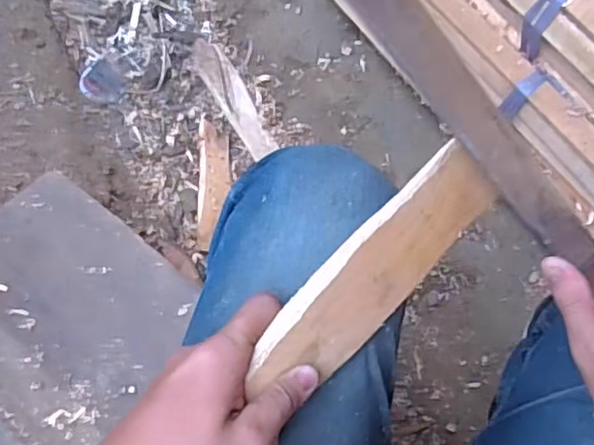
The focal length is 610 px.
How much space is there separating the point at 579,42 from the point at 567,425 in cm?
46.4

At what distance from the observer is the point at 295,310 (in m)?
0.317

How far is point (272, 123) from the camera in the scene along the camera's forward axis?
3.602ft

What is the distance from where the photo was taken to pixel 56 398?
0.775m

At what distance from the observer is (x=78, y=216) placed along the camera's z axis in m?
0.861

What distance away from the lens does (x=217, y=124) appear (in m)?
1.115

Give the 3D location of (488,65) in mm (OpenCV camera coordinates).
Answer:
(248, -204, 790)

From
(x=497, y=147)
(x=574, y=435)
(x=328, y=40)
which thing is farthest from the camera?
(x=328, y=40)

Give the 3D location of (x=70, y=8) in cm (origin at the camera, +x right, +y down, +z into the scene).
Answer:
(-43.6, -41.2, 117.3)

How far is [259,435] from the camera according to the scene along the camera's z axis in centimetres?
28.7

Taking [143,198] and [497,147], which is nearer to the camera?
[497,147]

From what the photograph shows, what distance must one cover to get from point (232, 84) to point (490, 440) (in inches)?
32.66

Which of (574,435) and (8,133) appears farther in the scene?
(8,133)

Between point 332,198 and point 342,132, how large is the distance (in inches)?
28.40

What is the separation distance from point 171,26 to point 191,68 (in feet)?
0.318

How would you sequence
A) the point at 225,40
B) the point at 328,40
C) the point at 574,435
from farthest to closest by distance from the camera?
the point at 225,40 > the point at 328,40 > the point at 574,435

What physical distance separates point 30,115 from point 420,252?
35.98 inches

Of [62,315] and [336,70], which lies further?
[336,70]

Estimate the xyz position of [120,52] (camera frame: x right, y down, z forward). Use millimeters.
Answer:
(-336, -322, 1157)

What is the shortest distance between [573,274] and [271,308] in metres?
0.164

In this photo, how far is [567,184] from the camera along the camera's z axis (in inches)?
30.03

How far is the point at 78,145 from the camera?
1.065m

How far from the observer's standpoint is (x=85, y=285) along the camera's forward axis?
0.826 metres
